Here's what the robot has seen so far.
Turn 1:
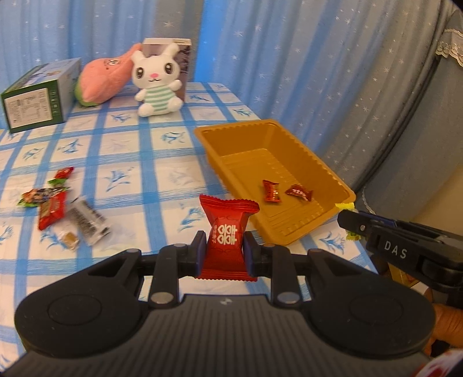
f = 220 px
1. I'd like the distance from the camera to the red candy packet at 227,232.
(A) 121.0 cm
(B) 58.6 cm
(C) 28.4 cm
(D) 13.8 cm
D
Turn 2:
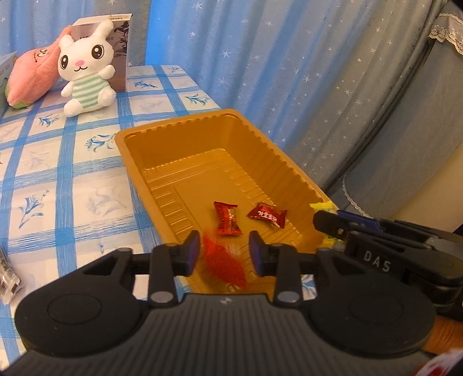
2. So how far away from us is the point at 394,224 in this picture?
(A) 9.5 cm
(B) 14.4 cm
B
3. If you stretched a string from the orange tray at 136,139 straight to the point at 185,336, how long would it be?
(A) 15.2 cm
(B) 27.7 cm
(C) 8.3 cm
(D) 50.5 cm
B
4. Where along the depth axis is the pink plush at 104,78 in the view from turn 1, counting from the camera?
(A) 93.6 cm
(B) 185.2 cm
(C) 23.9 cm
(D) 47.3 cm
D
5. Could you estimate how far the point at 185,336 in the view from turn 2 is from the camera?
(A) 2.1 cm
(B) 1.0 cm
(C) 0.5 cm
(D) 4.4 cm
D
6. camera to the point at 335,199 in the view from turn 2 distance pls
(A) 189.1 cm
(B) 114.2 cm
B
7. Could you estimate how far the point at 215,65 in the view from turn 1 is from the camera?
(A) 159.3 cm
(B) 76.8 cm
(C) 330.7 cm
B
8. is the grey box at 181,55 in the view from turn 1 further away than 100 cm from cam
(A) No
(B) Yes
A
